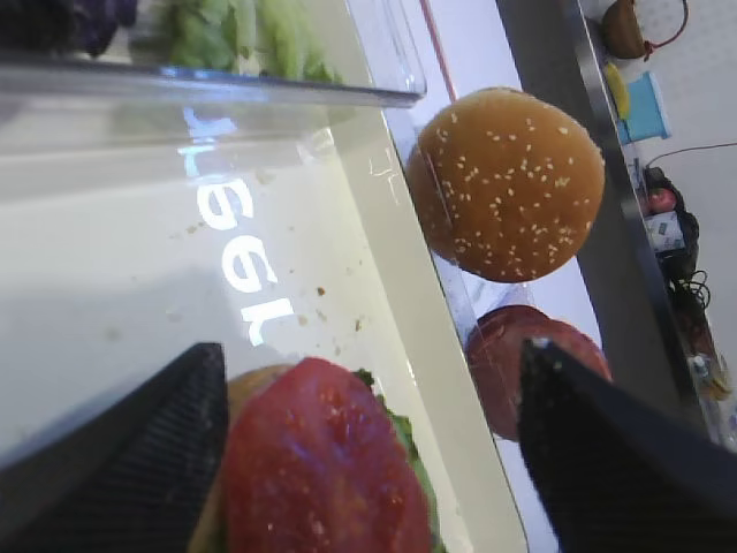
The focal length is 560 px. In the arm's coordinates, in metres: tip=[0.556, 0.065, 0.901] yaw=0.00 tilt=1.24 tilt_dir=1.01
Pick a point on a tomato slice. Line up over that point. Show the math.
Tomato slice: pixel (320, 480)
Going straight down, the gripper lands at: (258, 405)
Offset right in the image ~ 0.019 m
Offset up in the image ~ -0.014 m
Image right, in the arm's axes = (cos(yaw), sin(yaw)) = (cos(0.00), sin(0.00)) = (1.000, 0.000)
Image up, in the arm's axes = (-sin(yaw), cos(yaw)) = (0.000, 1.000)
Move = offset right * image right + offset up * image up = 0.019 * (1.000, 0.000) + (-0.014) * (0.000, 1.000) = (0.019, -0.014) m
Target = tip + move = (0.556, 0.065) + (0.019, -0.014) = (0.575, 0.051) m
Length of the move = sqrt(0.019**2 + (-0.014)**2) = 0.024 m
Lined up before moving (within 0.02 m)? 0.024 >= 0.02, so no
